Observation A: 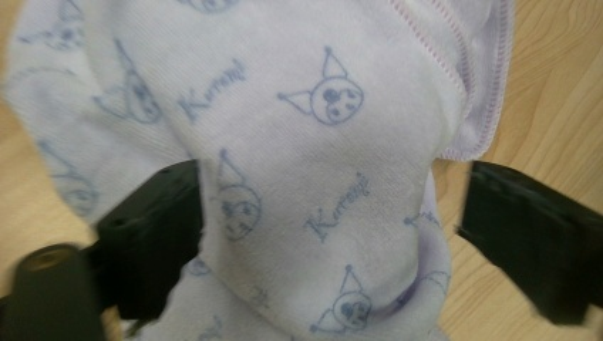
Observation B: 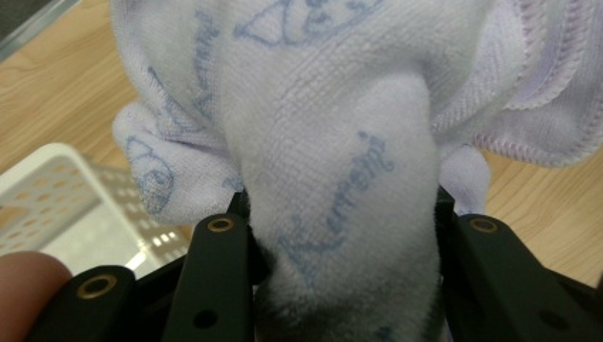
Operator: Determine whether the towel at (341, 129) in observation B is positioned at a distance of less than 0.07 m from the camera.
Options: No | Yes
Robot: Yes
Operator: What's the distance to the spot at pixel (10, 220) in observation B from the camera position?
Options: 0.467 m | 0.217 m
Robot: 0.217 m
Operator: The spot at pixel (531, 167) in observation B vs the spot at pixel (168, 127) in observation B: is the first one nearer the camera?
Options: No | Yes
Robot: No
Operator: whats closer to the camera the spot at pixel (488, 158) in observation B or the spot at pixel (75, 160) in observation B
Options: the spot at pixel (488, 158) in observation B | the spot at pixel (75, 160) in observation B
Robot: the spot at pixel (75, 160) in observation B
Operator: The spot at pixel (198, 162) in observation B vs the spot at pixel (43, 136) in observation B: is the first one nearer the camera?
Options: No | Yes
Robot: Yes
